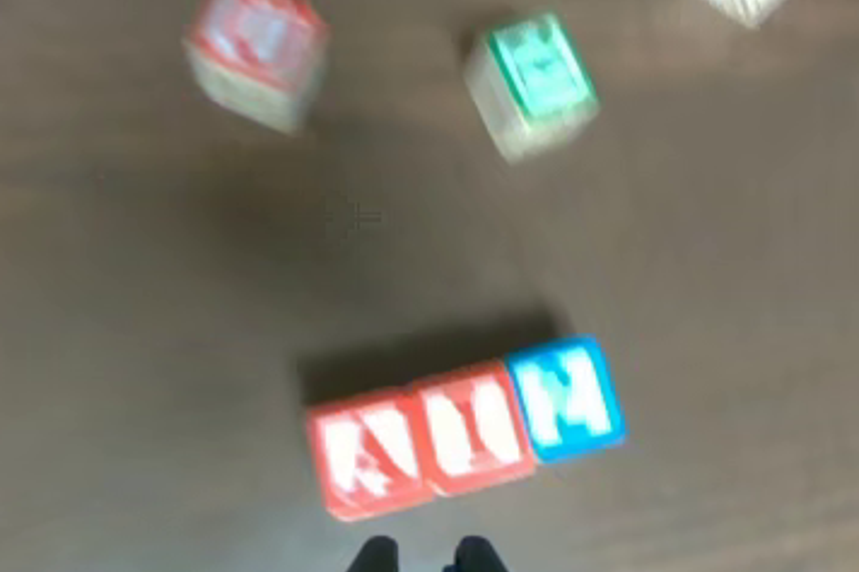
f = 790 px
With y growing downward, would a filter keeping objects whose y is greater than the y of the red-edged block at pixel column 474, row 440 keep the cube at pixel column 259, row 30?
no
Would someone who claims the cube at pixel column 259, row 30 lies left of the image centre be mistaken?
no
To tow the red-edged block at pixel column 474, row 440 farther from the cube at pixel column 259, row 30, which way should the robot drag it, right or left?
right
